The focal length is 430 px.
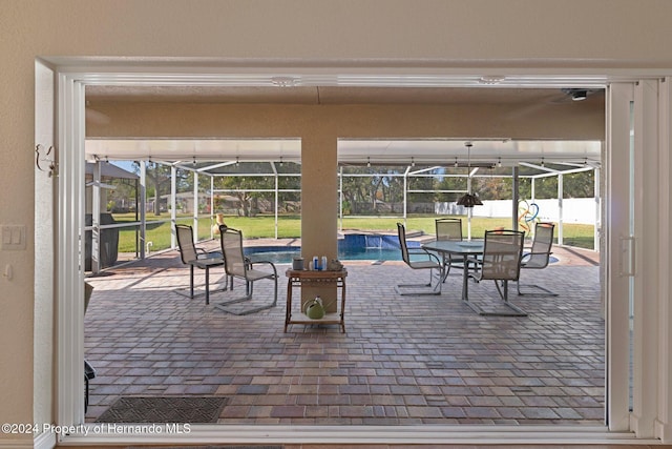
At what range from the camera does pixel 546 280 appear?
7.17 m

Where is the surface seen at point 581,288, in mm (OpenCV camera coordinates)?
(3645, 952, 6410)

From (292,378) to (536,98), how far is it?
334cm

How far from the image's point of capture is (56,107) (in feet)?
7.04

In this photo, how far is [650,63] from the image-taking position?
2092mm

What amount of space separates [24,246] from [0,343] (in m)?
0.47

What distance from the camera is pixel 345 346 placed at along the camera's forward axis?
3.78 meters

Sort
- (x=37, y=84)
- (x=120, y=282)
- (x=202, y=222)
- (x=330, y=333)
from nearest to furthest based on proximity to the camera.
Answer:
(x=37, y=84) < (x=330, y=333) < (x=120, y=282) < (x=202, y=222)

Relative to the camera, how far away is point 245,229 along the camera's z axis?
13.5 metres

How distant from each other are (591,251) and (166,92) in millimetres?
10684

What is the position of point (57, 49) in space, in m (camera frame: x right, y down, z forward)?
(-1.30, -0.81, 2.02)

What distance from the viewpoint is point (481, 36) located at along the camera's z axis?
2.05 meters

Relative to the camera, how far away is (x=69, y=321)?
86.6 inches

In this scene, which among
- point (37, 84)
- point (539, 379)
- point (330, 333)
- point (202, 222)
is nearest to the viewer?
point (37, 84)

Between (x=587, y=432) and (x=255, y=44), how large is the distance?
2596 mm

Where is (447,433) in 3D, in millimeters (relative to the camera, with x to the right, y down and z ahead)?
(587, 1097, 2264)

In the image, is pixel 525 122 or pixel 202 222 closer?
pixel 525 122

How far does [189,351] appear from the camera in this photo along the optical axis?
3.65 meters

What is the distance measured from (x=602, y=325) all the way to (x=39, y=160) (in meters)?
4.96

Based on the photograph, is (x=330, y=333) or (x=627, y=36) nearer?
(x=627, y=36)

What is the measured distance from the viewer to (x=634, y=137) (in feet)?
7.34

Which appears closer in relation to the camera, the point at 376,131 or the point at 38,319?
the point at 38,319

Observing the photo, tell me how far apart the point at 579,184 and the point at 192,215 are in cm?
1052
